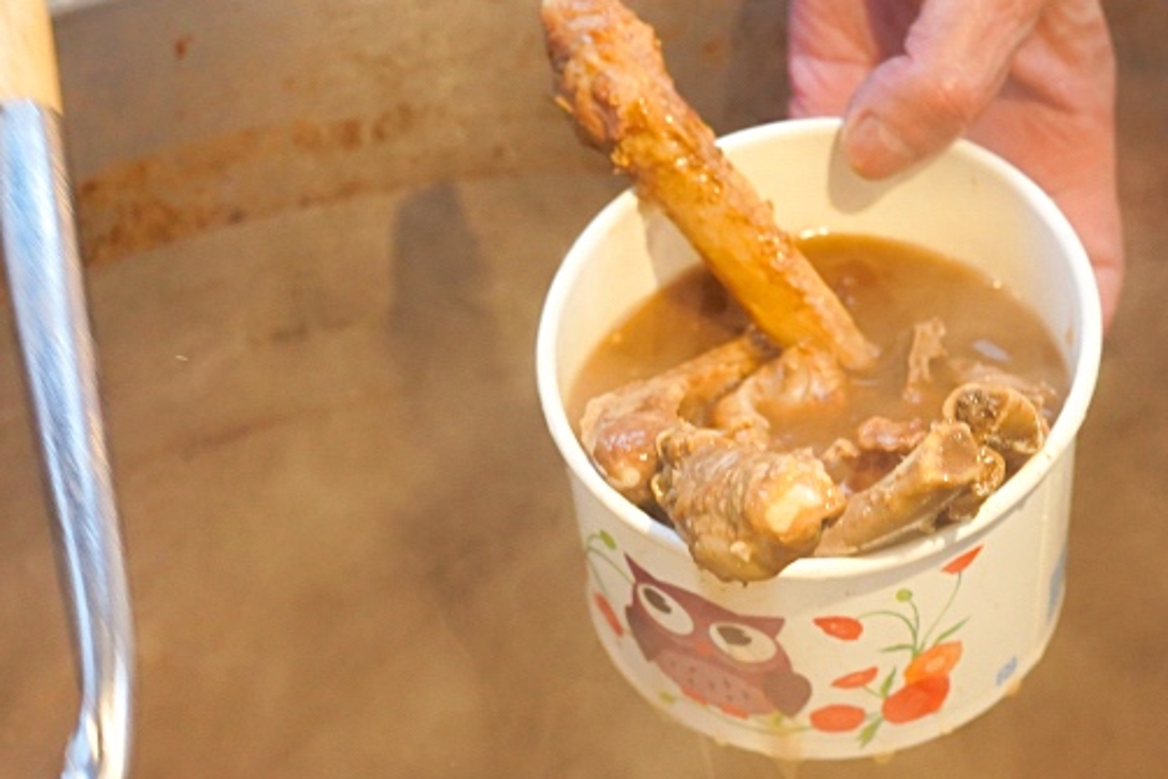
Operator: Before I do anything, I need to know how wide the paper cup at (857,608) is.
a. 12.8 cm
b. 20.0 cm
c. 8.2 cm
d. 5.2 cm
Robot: a
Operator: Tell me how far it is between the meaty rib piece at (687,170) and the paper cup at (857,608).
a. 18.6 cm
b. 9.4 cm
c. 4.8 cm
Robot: b
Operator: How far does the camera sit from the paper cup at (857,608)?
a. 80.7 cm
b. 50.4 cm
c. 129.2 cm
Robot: b
